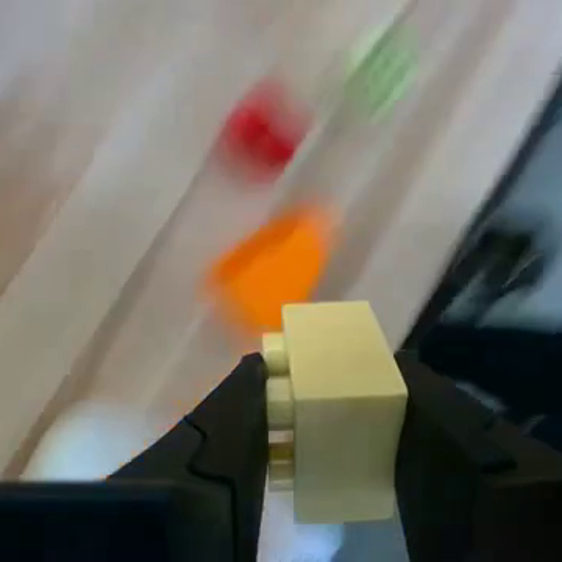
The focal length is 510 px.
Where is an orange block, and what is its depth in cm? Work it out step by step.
Location: (266, 273)
Endpoints: (225, 312), (330, 233)
Apparent size = sqrt((330 - 225)^2 + (312 - 233)^2) = 131 px
Real size ≈ 6.7 cm
Distance from the camera = focal length * real size / apparent size = 510 * 6.7 / 131 = 26.1 cm
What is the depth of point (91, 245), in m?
0.234
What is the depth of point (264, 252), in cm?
25.0
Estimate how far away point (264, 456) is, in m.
0.087
